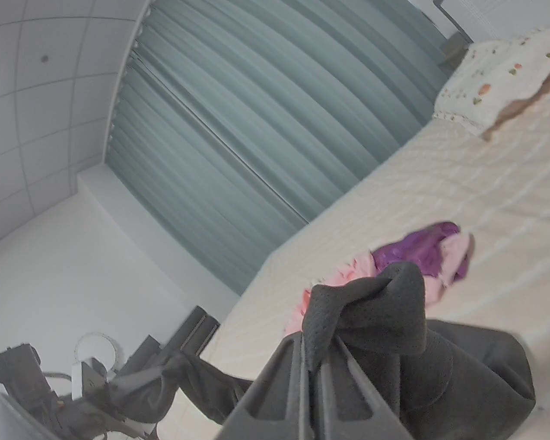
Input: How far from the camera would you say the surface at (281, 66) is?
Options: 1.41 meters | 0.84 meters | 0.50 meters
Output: 1.41 meters
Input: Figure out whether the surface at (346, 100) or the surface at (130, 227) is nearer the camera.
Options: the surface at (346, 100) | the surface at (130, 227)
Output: the surface at (346, 100)
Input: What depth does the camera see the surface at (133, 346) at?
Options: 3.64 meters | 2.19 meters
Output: 2.19 meters
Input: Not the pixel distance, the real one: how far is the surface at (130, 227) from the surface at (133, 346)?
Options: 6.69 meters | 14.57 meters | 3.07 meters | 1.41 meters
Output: 1.41 meters
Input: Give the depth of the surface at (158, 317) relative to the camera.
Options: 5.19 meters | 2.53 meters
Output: 2.53 meters
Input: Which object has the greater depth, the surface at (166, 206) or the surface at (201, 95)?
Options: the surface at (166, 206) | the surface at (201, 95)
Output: the surface at (166, 206)
